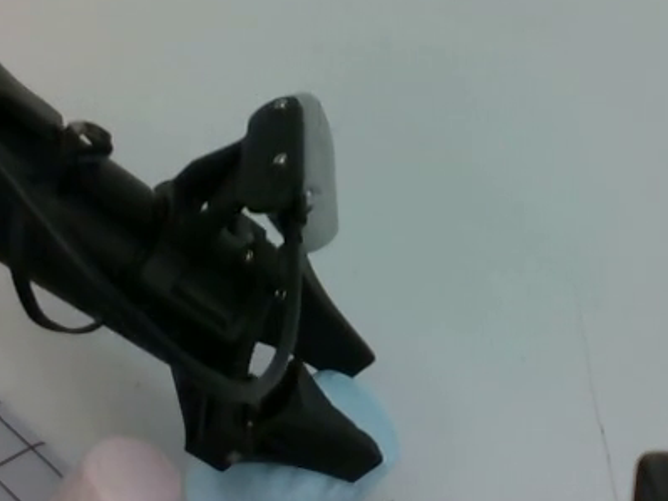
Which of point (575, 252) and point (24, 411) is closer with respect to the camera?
point (575, 252)

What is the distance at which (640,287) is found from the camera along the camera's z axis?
1.454 feet

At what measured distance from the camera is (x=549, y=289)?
464 mm

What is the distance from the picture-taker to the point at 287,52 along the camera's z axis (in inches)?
20.00

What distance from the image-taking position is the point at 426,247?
0.491m

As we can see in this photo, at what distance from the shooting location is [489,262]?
0.476 meters

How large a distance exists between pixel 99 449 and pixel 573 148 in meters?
0.252

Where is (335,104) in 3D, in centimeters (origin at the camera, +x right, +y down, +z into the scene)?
(0.1, -7.2, 49.9)

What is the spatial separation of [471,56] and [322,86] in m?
0.081

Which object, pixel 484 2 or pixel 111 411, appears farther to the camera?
pixel 111 411

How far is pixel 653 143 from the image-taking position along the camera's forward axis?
42.7 cm

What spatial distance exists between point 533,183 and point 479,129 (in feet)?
0.116

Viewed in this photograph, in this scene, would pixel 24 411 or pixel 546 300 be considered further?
pixel 24 411

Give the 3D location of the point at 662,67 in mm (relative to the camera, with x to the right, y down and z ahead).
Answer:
(137, -77, 419)

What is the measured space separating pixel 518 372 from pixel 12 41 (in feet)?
1.136

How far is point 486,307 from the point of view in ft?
1.583

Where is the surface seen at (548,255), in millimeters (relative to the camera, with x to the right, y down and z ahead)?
(99, 2, 461)

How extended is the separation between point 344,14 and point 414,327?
0.517ft

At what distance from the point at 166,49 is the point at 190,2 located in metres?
0.030

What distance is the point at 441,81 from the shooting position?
1.541 feet

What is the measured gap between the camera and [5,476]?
2.014ft
